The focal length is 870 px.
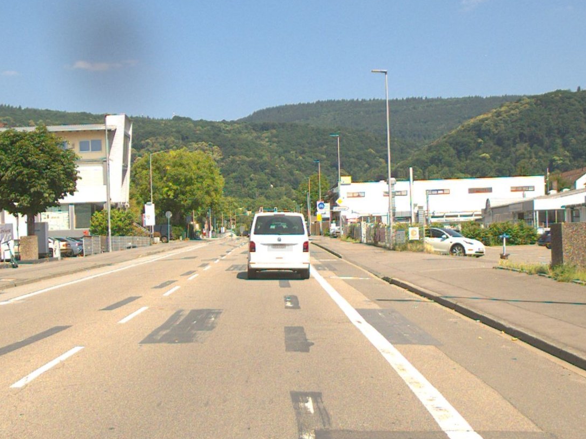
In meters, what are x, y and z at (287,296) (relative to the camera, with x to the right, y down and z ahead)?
(-0.14, 1.66, 19.73)

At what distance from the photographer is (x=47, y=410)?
7468 millimetres

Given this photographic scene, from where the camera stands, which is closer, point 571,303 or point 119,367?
point 119,367

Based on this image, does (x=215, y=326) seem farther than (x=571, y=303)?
No

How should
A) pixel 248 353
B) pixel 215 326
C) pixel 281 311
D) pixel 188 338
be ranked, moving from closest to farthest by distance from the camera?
pixel 248 353 → pixel 188 338 → pixel 215 326 → pixel 281 311

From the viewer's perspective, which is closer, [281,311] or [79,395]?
[79,395]

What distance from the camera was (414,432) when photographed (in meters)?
6.70

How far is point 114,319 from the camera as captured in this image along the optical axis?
1543 cm

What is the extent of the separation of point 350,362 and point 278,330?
11.6ft

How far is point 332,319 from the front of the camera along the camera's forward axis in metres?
15.2

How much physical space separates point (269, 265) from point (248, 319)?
10.6 metres

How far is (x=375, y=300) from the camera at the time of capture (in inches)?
749

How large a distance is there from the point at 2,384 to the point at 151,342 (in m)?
3.40

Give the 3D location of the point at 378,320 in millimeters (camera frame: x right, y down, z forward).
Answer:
(1453, 1632, 14896)

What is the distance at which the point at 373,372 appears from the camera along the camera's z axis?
928 centimetres

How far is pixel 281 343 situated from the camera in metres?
11.6

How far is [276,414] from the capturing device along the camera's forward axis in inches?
285

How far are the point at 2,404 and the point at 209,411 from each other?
193cm

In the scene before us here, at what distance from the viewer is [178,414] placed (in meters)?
7.25

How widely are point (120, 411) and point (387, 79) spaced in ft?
135

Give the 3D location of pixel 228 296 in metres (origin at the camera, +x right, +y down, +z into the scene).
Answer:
(-1.46, 1.68, 19.83)

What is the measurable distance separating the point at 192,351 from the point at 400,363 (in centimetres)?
267

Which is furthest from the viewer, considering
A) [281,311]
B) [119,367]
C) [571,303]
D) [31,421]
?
[281,311]
